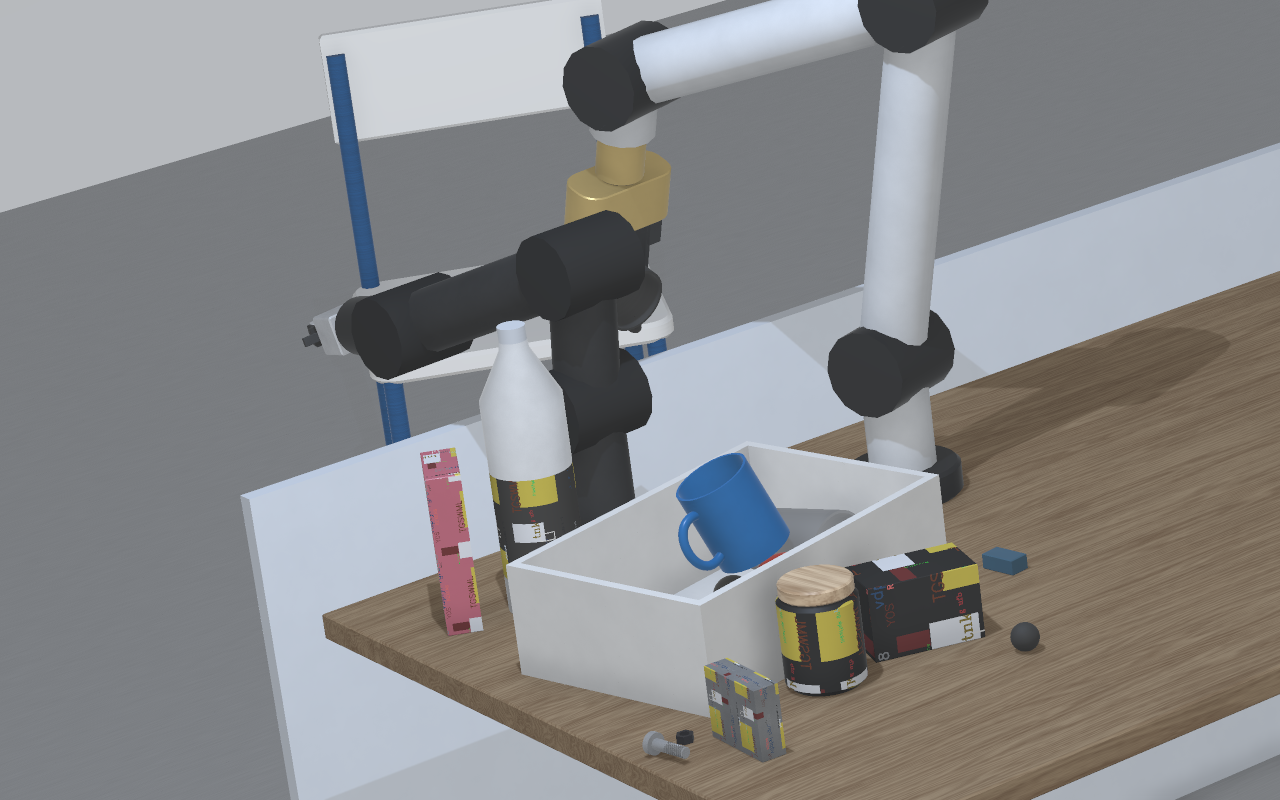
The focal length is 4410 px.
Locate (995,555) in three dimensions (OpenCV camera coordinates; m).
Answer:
(0.369, 0.162, 4.583)

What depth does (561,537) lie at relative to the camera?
14.765 ft

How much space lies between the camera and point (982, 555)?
459.3 cm

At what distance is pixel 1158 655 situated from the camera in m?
4.324

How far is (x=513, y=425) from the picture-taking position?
14.933 feet

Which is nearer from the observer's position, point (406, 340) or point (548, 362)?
point (406, 340)

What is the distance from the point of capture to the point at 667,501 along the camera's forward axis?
460.5 centimetres

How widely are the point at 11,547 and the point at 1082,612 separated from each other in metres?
3.008

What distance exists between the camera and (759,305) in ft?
25.533

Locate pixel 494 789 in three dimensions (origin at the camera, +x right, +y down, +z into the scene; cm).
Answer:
(-16.6, 44.4, 502.4)

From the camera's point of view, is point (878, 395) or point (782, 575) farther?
point (878, 395)

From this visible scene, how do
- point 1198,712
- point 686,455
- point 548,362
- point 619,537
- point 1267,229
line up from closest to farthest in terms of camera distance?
1. point 1198,712
2. point 619,537
3. point 686,455
4. point 1267,229
5. point 548,362

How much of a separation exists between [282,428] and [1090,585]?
314.7cm

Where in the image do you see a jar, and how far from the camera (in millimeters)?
(821, 630), 4303 millimeters

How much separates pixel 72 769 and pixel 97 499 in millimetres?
1127

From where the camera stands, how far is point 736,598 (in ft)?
14.159

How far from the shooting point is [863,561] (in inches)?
175.56

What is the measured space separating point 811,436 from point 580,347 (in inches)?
22.98
